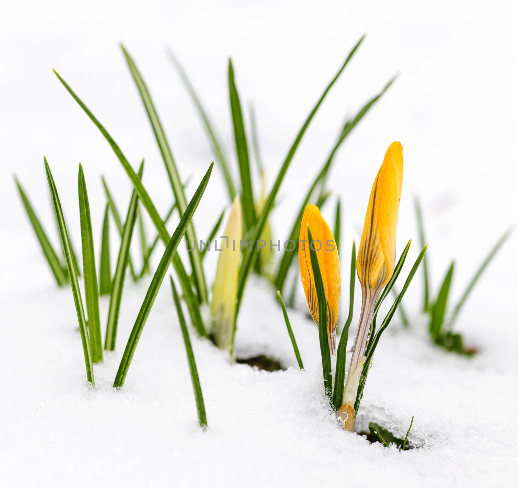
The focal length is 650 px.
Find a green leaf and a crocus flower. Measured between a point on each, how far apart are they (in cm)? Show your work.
Green leaf: at (277, 185), depth ≈ 23.6 cm
Crocus flower: at (374, 262), depth ≈ 17.1 cm
Gap in the image plane ≈ 3.5 cm
Depth gap = 23.6 − 17.1 = 6.5 cm
Distance = √(gap in the image plane² + depth gap²) = √(3.5² + 6.5²) = 7.4 cm
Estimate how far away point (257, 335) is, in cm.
25.6
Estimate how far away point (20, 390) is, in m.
0.194
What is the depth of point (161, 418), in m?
0.181
